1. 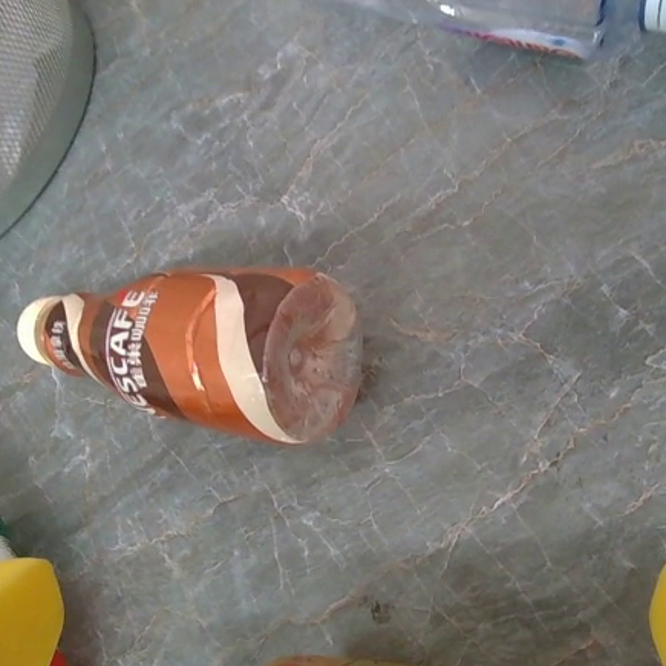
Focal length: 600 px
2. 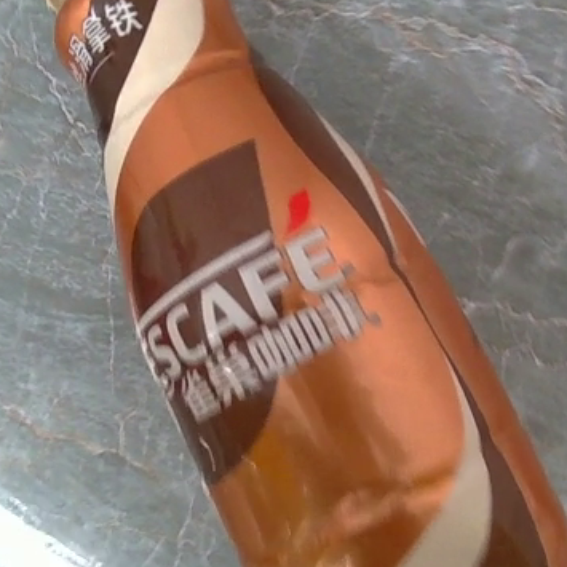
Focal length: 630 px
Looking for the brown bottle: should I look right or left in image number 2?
Right

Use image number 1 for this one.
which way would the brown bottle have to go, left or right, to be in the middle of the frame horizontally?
Right

